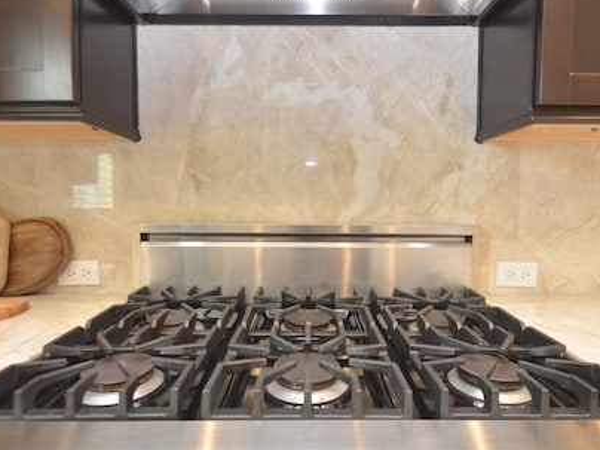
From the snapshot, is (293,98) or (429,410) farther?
(293,98)

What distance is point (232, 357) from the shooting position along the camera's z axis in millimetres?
857

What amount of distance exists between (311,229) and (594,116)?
77cm

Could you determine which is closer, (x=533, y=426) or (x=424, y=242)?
(x=533, y=426)

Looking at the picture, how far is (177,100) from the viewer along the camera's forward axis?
52.7 inches

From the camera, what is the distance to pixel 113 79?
1182 mm

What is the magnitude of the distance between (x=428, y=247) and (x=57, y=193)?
1.13 m

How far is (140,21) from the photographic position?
1290 mm

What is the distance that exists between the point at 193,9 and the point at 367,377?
110 centimetres

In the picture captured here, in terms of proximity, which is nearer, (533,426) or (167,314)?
(533,426)

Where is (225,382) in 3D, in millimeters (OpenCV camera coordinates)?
(-132, 279, 800)

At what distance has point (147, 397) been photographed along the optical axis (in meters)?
0.75

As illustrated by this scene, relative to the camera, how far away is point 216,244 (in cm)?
132

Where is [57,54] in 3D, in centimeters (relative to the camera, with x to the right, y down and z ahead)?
(-53, -37, 97)

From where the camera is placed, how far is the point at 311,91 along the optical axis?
1331 mm

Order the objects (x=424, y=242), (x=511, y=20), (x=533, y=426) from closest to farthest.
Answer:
(x=533, y=426) → (x=511, y=20) → (x=424, y=242)

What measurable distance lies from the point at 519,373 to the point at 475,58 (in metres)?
0.95

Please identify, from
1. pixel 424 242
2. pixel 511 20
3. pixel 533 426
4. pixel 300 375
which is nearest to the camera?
pixel 533 426

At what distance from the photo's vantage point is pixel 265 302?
1.20 metres

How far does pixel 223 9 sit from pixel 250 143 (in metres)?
0.39

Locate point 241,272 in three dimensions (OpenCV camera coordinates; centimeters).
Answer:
(-17, 14, 132)

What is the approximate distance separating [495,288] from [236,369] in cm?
91

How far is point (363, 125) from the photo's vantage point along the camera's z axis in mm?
1337
